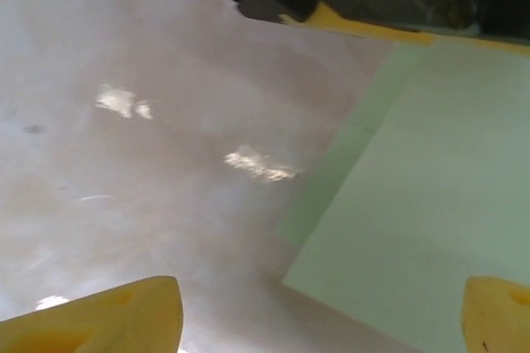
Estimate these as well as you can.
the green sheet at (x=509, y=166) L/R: right
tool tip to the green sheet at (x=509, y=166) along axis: 6.0 cm
